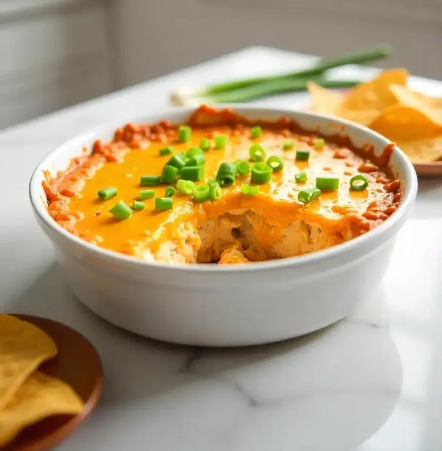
> What's the additional depth of the scallion stalk near [297, 74] compared with the dish rim near [207, 267]?
A. 366 mm B. 207 mm
A. 366 mm
> Could you estimate how far the white ceramic baking dish near [228, 286] is from the camera?
A. 450 mm B. 226 mm C. 57 mm D. 113 mm
A. 450 mm
> how much farther is the tortilla chip near [374, 92] compared to point [42, 340]
A. 260 mm B. 182 mm
A. 260 mm
> Could you work out the distance between the dish rim near [207, 267] and the scallion stalk near [297, 74]?
A. 400 mm B. 695 mm
A. 400 mm
> For this image, determine the depth of point [361, 162].
A. 286 mm B. 602 mm
B. 602 mm
